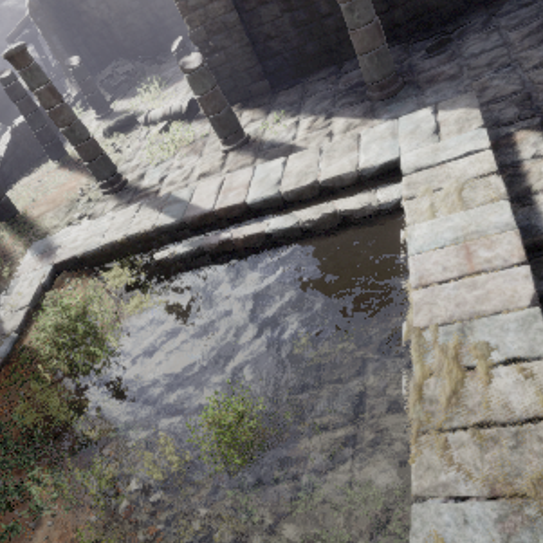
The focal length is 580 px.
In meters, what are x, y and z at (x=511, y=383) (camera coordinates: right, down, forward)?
(2.15, 1.03, 5.48)

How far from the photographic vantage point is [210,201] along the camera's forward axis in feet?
35.9

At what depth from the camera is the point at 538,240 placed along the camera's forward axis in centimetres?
713

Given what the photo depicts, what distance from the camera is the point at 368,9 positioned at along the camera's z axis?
1098 centimetres

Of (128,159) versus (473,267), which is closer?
(473,267)

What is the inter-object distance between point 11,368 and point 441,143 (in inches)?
320

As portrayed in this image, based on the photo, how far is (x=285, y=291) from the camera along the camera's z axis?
29.4ft

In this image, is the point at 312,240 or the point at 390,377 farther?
the point at 312,240

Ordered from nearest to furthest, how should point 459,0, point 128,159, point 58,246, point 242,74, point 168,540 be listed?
point 168,540
point 58,246
point 459,0
point 242,74
point 128,159

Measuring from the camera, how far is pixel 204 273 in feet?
33.8

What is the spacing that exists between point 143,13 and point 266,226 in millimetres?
17390

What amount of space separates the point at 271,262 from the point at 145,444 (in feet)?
12.1

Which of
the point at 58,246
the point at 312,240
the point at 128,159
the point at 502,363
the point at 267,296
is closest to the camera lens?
the point at 502,363

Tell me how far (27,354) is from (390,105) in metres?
8.38

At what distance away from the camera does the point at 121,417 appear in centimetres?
821

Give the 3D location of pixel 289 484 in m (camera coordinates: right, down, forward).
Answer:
(0.17, 2.32, 6.22)

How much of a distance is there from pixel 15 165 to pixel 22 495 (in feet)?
49.6

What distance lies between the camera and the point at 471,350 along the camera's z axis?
5.91 meters

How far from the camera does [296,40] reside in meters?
14.5

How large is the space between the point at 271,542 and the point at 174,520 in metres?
1.30

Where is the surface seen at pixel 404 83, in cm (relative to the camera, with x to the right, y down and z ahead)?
(258, -371, 1200)

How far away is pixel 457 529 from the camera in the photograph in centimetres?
471

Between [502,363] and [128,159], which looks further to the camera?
[128,159]
